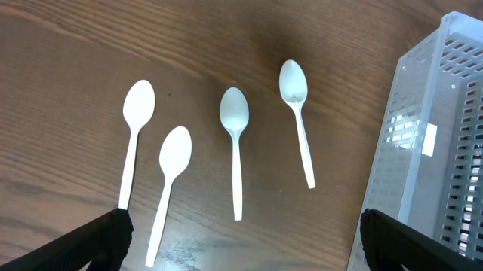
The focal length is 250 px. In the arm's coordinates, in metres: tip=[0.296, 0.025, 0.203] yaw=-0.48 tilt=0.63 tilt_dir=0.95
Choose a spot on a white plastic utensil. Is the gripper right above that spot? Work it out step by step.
White plastic utensil: at (292, 81)
Spot straight below the gripper: (223, 191)
Offset right in the picture ~ 0.086 m
Offset up in the picture ~ 0.142 m
Picture right, in the arm's axes = (cos(yaw), sin(yaw)) = (cos(-0.48), sin(-0.48)) = (0.887, -0.462)
Picture up, in the arm's axes = (-sin(yaw), cos(yaw)) = (0.462, 0.887)
Move = offset right * picture right + offset up * picture up = 0.086 * (0.887, -0.462) + 0.142 * (0.462, 0.887) = (0.142, 0.086) m
New position = tip + move = (0.296, 0.025) + (0.142, 0.086) = (0.438, 0.111) m
Length of the move = sqrt(0.142**2 + 0.086**2) = 0.166 m
Lined up (within 0.02 m)? 0.166 >= 0.02, so no
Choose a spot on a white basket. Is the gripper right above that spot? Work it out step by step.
White basket: at (425, 184)
Spot straight below the gripper: (223, 191)
Offset right in the picture ~ 0.271 m
Offset up in the picture ~ 0.009 m
Picture right, in the arm's axes = (cos(yaw), sin(yaw)) = (cos(-0.48), sin(-0.48)) = (0.887, -0.462)
Picture up, in the arm's axes = (-sin(yaw), cos(yaw)) = (0.462, 0.887)
Move = offset right * picture right + offset up * picture up = 0.271 * (0.887, -0.462) + 0.009 * (0.462, 0.887) = (0.245, -0.117) m
New position = tip + move = (0.296, 0.025) + (0.245, -0.117) = (0.541, -0.092) m
Length of the move = sqrt(0.245**2 + (-0.117)**2) = 0.272 m
Lined up (within 0.02 m)? 0.272 >= 0.02, so no
